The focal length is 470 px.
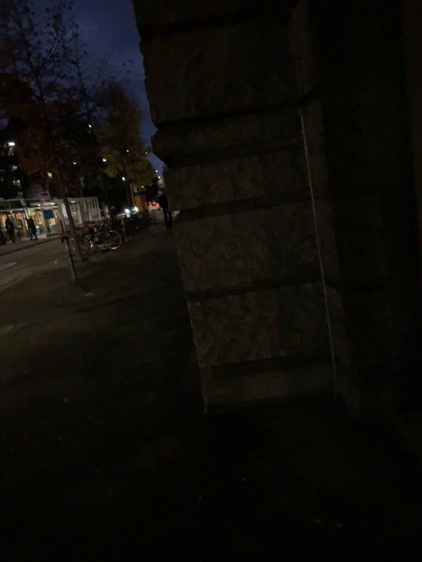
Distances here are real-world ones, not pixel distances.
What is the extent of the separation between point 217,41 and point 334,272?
145 cm

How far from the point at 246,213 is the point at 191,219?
33cm

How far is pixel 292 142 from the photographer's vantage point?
273 centimetres

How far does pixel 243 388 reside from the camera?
3.03 metres

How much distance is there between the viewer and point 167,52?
8.68 ft

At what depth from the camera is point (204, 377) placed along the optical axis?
303cm

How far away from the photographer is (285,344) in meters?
2.98

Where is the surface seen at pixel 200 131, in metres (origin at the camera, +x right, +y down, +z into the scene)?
(-0.06, -0.83, 2.71)

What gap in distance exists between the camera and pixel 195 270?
285 centimetres

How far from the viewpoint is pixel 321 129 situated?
7.69 feet

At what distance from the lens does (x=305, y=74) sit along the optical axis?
2.65m

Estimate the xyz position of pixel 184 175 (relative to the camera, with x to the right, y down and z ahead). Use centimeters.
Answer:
(-15, -58, 276)

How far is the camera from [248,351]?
117 inches

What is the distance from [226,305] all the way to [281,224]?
602mm

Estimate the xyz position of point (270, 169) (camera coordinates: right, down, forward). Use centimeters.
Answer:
(35, -62, 276)
